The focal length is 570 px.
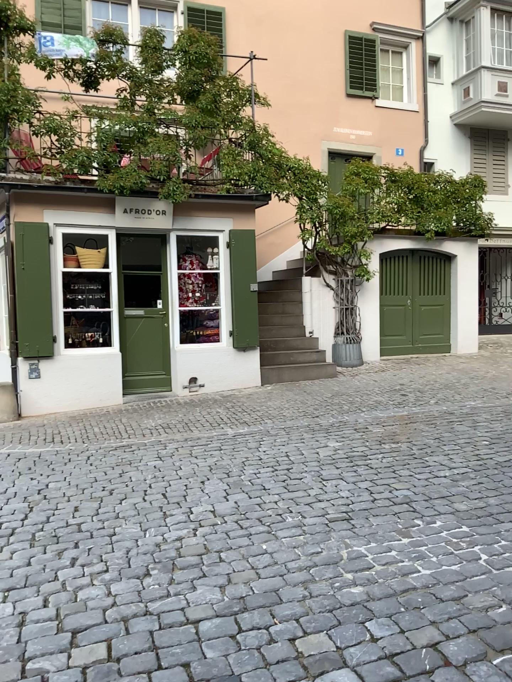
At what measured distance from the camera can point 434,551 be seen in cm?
297

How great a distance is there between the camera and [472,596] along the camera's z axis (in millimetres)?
2529

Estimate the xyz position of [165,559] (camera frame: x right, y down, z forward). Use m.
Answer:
(-0.49, 1.17, 3.00)

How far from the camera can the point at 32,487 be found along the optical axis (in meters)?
4.25

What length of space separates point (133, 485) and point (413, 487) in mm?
2040

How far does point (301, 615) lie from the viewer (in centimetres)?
244

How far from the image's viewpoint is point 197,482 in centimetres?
425

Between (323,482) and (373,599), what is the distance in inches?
63.1

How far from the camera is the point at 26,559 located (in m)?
3.08

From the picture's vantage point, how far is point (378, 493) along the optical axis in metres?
3.88

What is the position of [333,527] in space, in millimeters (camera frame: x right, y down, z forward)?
(448, 1108, 3326)

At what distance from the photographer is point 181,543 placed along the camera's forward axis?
126 inches

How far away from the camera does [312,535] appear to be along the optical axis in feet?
10.6

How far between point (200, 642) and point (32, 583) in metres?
1.03

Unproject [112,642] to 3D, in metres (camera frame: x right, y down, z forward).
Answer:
(-0.59, 1.24, 2.32)
